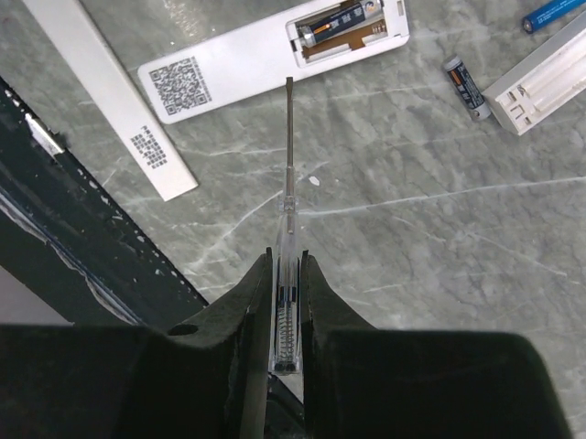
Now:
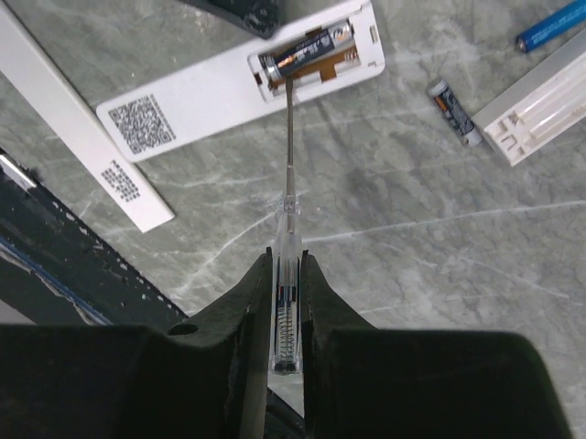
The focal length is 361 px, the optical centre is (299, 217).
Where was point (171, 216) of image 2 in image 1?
[195, 184]
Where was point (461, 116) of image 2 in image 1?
[473, 90]
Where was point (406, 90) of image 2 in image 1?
[424, 65]
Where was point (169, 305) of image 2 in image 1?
[182, 282]
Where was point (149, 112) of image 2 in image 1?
[189, 74]
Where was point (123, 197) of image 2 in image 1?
[149, 163]
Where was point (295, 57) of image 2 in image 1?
[330, 25]
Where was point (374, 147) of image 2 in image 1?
[392, 120]
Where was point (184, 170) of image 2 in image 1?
[211, 138]
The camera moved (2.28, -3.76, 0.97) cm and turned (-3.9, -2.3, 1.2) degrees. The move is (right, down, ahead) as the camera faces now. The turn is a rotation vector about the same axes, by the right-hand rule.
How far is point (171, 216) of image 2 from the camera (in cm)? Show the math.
Same point in image 1: (195, 184)
Lens distortion: small
Corrected for the turn = (195, 184) rotated by (3.9, 2.3, -1.2) degrees = (209, 162)
Shift in y = 162 − 216 = -54 px
Pixels from centre = 162 − 217 = -55 px
Depth = (focal length × move down − pixels from centre × move ahead) / shift = (361 × (-3.76) − (-55) × 0.97) / (-54) = (-1357.36 − (-53.35)) / (-54) = -1304.01 / (-54) = 24.1 cm
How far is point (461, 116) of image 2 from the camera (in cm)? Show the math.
Same point in image 1: (473, 90)
Lens distortion: small
Corrected for the turn = (473, 90) rotated by (3.9, 2.3, -1.2) degrees = (493, 55)
Shift in y = 55 − 116 = -61 px
Pixels from centre = 55 − 217 = -162 px
Depth = (focal length × move down − pixels from centre × move ahead) / shift = (361 × (-3.76) − (-162) × 0.97) / (-61) = (-1357.36 − (-157.14)) / (-61) = -1200.22 / (-61) = 19.7 cm
